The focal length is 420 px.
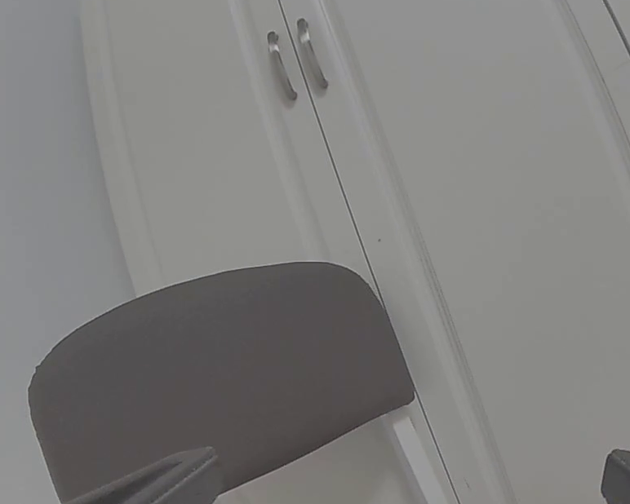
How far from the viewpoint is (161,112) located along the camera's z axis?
657 mm

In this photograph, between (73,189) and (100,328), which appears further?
(73,189)

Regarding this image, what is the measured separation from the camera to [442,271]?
49.2cm

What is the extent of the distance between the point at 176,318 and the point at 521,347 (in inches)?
15.17

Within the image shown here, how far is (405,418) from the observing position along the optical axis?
47.9cm

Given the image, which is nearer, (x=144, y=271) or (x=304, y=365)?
(x=304, y=365)

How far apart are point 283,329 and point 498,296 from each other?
251mm

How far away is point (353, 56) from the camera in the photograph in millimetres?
523

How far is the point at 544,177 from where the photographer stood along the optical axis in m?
0.44

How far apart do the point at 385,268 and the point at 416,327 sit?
0.08 meters

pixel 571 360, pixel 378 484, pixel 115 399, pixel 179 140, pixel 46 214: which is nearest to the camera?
pixel 115 399

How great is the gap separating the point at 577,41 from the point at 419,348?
1.413 feet

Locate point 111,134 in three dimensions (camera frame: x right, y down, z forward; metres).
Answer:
(-0.358, -0.198, 0.707)

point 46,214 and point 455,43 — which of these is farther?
point 46,214

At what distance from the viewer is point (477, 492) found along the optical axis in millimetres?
490

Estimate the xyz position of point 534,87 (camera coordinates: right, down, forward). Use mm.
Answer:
(252, -198, 433)

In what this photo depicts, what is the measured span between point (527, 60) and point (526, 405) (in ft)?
1.40

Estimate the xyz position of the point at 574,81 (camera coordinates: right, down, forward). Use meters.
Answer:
(0.297, -0.206, 0.412)

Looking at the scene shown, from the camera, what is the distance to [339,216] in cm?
54.3

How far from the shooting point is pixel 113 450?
353mm

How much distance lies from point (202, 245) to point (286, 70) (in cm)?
27.8

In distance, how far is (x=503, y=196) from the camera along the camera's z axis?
1.500ft

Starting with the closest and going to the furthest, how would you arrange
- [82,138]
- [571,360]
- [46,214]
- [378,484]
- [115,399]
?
[115,399]
[571,360]
[378,484]
[46,214]
[82,138]
